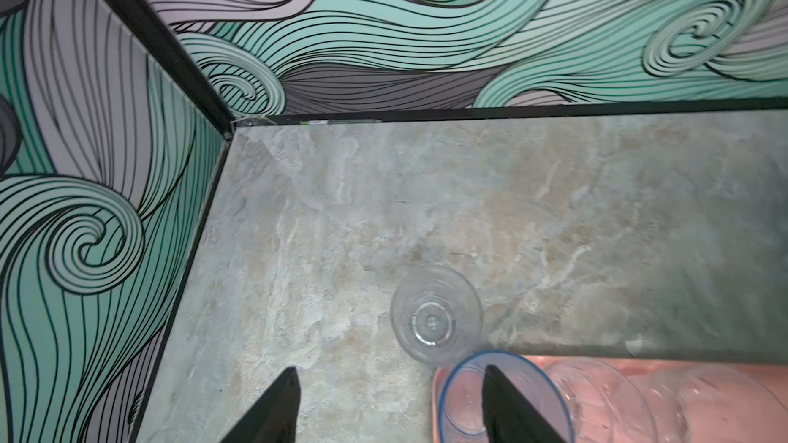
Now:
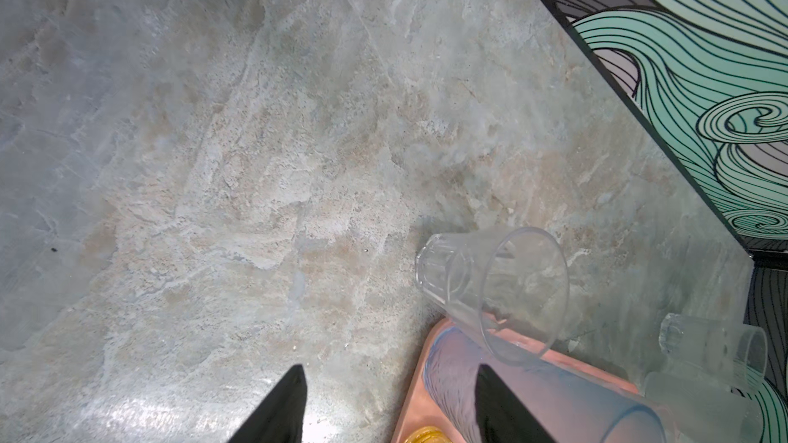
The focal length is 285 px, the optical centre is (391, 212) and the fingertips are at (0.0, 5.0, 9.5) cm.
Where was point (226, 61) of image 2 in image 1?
[269, 271]
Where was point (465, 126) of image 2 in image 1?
[407, 222]
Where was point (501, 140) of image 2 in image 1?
[440, 214]
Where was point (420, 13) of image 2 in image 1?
[354, 185]
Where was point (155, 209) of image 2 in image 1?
[253, 355]
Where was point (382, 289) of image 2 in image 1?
[386, 357]
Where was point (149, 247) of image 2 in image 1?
[254, 376]
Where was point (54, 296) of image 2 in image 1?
[223, 414]
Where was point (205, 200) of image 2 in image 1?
[273, 341]
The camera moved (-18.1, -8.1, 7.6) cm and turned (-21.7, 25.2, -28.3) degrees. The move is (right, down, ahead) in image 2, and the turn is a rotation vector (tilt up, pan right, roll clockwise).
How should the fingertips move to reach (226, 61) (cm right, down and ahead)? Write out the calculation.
Match in image 1: (269, 271)
Lens distortion: small
Without the rotation = (269, 271) rotated by (21.7, -25.2, 28.3) degrees = (74, 30)
Shift in x = 74 − 226 = -152 px
Pixels from centre = 74 − 391 = -317 px
Depth = (focal length × move right − pixels from centre × move ahead) ÷ shift = (285 × (-18.1) − (-317) × 7.6) ÷ (-152) = (-5158.5 − (-2409.2)) ÷ (-152) = -2749.3 ÷ (-152) = 18.1 cm
Right of the camera ≈ -10.5 cm
Down from the camera ≈ -9.0 cm
From the fingertips = (right, down, depth) − fingertips = (-10.5, -9.0, 18.1) − (0.0, 5.0, 9.5) = (-10.5, -14.0, 8.6) cm
Would the fingertips close on that exact spot? no
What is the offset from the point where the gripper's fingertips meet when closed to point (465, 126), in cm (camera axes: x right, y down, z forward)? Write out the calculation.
Match in image 1: (407, 222)
Lens distortion: small
Without the rotation = (407, 222) rotated by (21.7, -25.2, 28.3) degrees = (299, 83)
Shift in x = 299 − 465 = -166 px
Pixels from centre = 299 − 391 = -92 px
Depth = (focal length × move right − pixels from centre × move ahead) ÷ shift = (285 × (-18.1) − (-92) × 7.6) ÷ (-166) = (-5158.5 − (-699.2)) ÷ (-166) = -4459.3 ÷ (-166) = 26.9 cm
Right of the camera ≈ 7.0 cm
Down from the camera ≈ -7.6 cm
From the fingertips = (right, down, depth) − fingertips = (7.0, -7.6, 26.9) − (0.0, 5.0, 9.5) = (7.0, -12.6, 17.4) cm
Would the fingertips close on that exact spot? no
